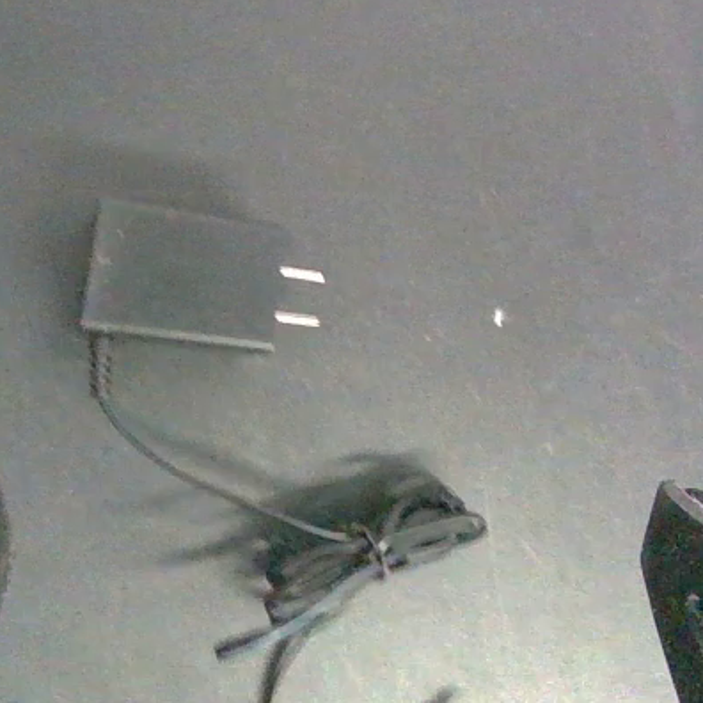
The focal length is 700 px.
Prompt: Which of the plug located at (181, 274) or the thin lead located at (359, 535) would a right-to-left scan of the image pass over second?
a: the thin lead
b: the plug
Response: b

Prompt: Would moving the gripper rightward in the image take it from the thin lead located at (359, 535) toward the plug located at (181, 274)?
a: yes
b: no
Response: b

